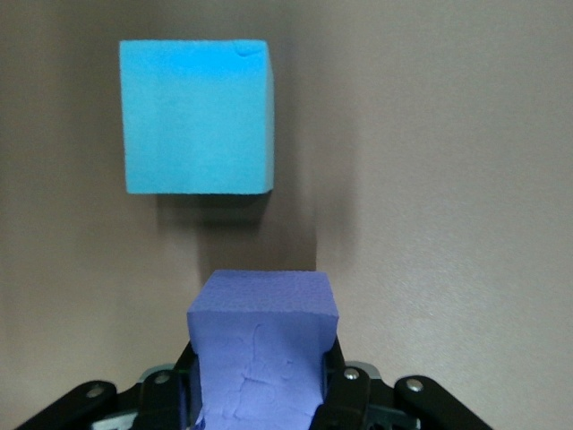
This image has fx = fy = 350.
Q1. does the camera sit more than 4 in from the teal block at (198, 117)
Yes or no?
A1. yes

Q2. What distance is the spot at pixel (165, 45) from the camera at?
A2. From the viewpoint of this photo, the spot at pixel (165, 45) is 5.3 in away.

Q3. What depth does the camera see the spot at pixel (95, 233) at?
A3. The camera's distance to the spot at pixel (95, 233) comes out to 8.6 in.

Q4. Guess how far the purple block at (261, 340) is from the lens.
A4. The camera is separated from the purple block at (261, 340) by 5.3 in.

Q5. Estimate depth: the spot at pixel (458, 374).
A5. Measured from the camera, the spot at pixel (458, 374) is 8.0 in away.

Q6. Find the distance between the spot at pixel (198, 372) and the camera.
A6. Relative to the camera, the spot at pixel (198, 372) sits at a depth of 5.1 in.

